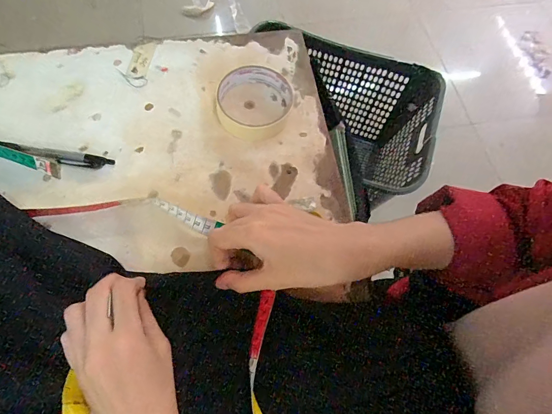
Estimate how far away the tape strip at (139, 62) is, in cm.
41.7
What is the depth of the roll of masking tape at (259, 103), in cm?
38.0
